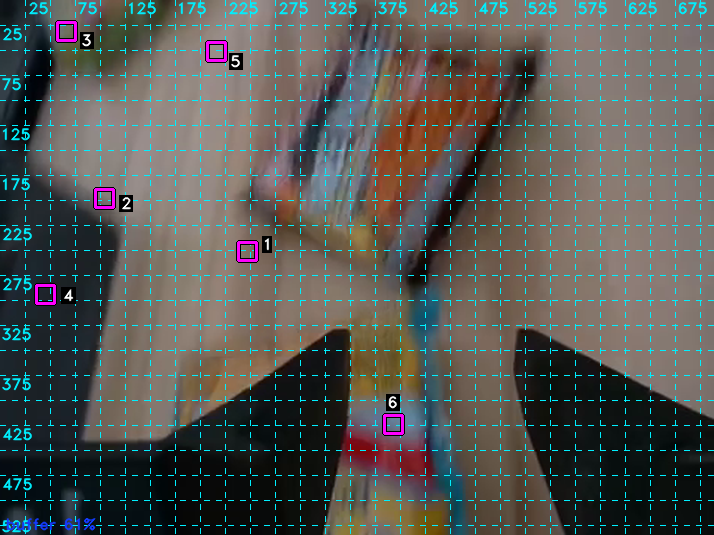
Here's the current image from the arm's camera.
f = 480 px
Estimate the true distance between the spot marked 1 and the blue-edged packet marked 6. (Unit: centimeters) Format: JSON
{"answer_cm": 14.5}

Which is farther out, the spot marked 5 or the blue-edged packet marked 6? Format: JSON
{"answer": "spot marked 5"}

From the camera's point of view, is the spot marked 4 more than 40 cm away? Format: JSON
{"answer": false}

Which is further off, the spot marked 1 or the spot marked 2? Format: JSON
{"answer": "spot marked 2"}

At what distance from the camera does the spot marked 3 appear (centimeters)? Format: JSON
{"answer_cm": 40.4}

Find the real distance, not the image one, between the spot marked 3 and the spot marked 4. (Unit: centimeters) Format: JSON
{"answer_cm": 24.8}

